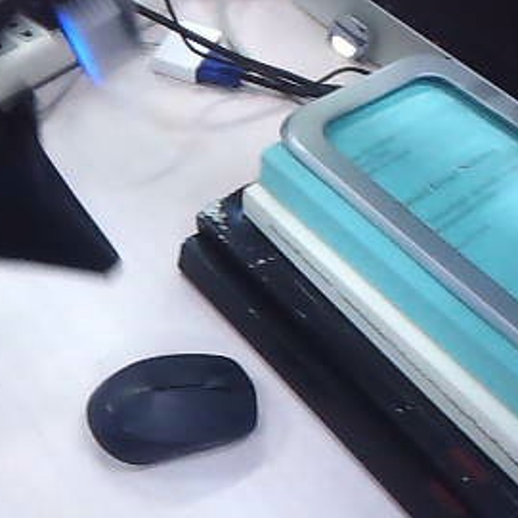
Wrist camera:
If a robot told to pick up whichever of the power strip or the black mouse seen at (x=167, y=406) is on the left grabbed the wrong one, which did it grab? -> the black mouse
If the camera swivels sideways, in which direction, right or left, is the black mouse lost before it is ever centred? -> right
